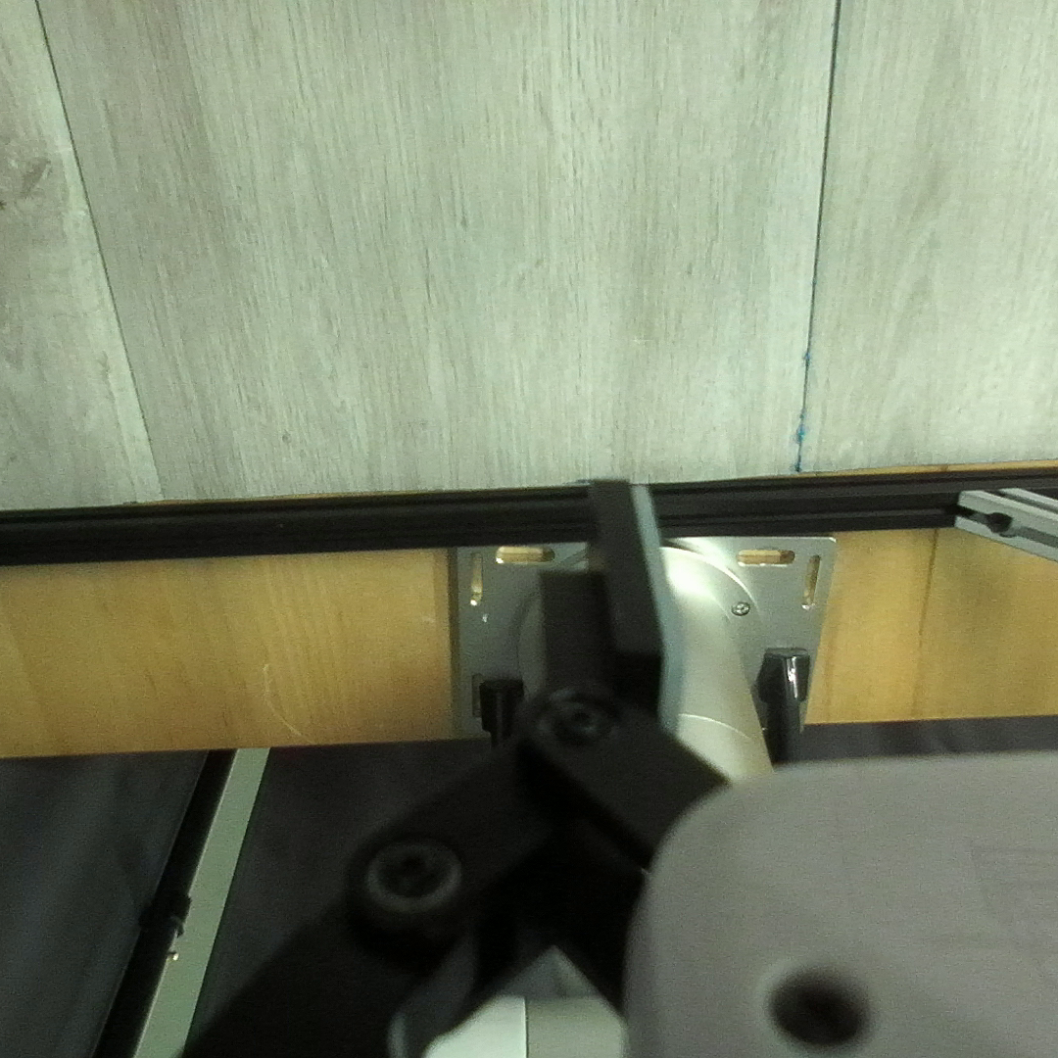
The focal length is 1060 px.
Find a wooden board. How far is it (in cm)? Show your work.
Pixel: (454, 207)
Edges: (104, 248), (813, 248)
Span in pixels = 813 - 104 = 709 px
True span ≈ 30.4 cm
Depth = focal length · true span / span in pixels = 1060 · 30.4 / 709 = 45.4 cm
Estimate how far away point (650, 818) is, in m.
0.09
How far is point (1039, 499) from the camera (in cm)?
47.6
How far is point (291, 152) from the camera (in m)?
0.43
